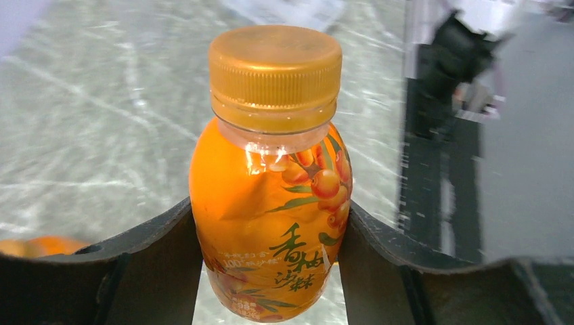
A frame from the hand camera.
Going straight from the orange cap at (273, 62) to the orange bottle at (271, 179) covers 0.033 m.
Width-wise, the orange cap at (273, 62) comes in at 0.037 m.
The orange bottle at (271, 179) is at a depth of 0.088 m.
